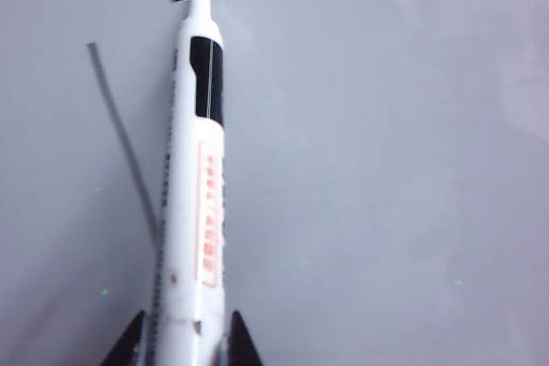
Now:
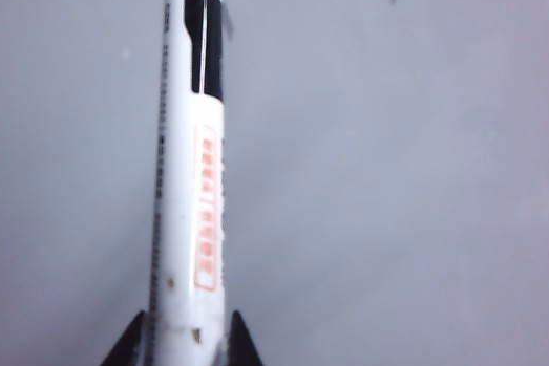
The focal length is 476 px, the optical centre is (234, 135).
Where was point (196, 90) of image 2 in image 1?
moved
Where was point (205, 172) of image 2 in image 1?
moved
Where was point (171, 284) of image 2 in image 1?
moved
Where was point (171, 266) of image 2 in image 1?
moved
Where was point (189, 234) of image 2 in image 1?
moved
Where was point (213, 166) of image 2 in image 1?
moved
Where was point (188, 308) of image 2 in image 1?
moved
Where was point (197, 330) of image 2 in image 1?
moved
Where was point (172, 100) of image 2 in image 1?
moved
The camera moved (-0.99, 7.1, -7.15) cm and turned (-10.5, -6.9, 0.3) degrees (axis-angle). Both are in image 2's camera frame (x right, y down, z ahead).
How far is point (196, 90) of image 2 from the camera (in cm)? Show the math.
Same point in image 1: it moved, so can't triangulate
Depth ≈ 9.9 cm
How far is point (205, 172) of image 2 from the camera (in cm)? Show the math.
Same point in image 1: it moved, so can't triangulate
Depth ≈ 9.4 cm
